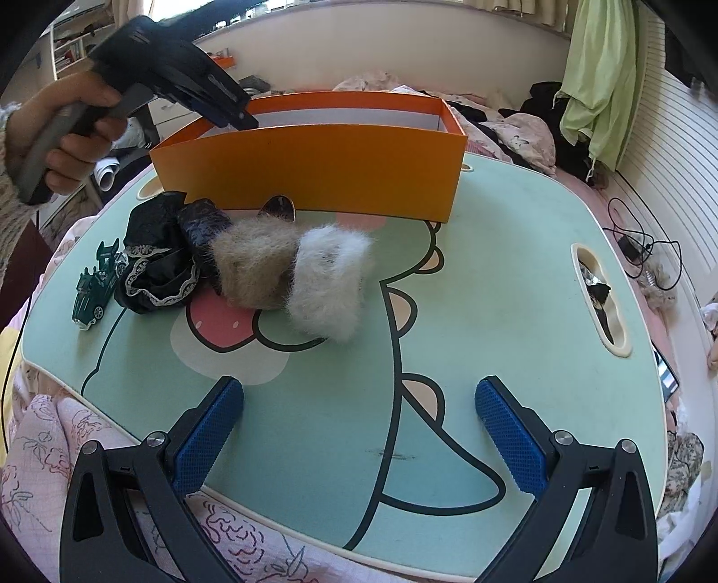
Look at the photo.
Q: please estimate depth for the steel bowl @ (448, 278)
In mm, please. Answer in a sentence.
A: I can't answer that: there isn't a steel bowl in the photo.
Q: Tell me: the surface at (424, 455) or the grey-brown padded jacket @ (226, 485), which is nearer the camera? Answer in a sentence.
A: I don't see any grey-brown padded jacket in this image.
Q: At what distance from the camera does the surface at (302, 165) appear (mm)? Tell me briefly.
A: 160 mm or so.
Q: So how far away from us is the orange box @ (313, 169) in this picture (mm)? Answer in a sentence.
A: That's 162 mm.
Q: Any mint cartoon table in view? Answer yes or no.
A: Yes.
